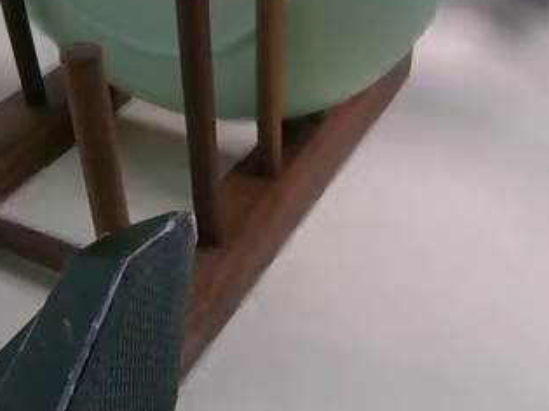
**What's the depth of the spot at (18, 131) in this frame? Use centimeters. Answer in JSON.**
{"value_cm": 24.7}

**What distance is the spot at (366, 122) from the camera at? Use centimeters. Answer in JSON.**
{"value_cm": 27.3}

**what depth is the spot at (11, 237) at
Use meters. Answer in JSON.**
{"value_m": 0.213}

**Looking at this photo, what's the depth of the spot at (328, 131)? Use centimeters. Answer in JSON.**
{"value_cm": 24.6}

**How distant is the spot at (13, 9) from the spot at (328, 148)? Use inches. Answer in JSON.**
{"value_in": 4.6}

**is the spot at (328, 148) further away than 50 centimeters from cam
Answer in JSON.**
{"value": false}

